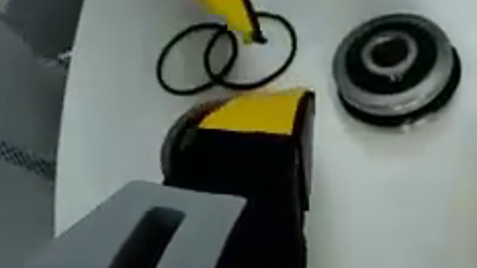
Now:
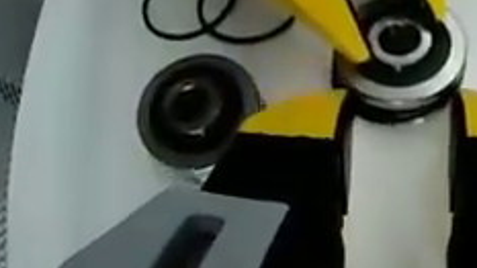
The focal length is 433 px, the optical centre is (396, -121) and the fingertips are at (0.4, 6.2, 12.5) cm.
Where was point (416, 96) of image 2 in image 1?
[412, 99]
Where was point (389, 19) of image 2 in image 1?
[382, 35]
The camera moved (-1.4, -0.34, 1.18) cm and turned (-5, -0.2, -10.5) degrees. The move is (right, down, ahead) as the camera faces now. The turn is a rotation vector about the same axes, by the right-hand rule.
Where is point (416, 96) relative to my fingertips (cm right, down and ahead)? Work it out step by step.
In image 1: (412, 99)
Lens distortion: too large to triangulate
Estimated depth ≈ 11.2 cm
Right of the camera ≈ 0.6 cm
Down from the camera ≈ 6.2 cm
From the fingertips = (right, down, depth) − fingertips = (0.6, 6.2, 11.2) − (0.4, 6.2, 12.5) = (0.2, 0.0, -1.3) cm
Would the fingertips close on that exact spot? yes
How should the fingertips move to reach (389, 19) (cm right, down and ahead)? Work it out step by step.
In image 1: (382, 35)
Lens distortion: too large to triangulate
Estimated depth ≈ 13.3 cm
Right of the camera ≈ -0.2 cm
Down from the camera ≈ 4.5 cm
From the fingertips = (right, down, depth) − fingertips = (-0.2, 4.5, 13.3) − (0.4, 6.2, 12.5) = (-0.6, -1.7, 0.8) cm
Would the fingertips close on that exact spot? maybe
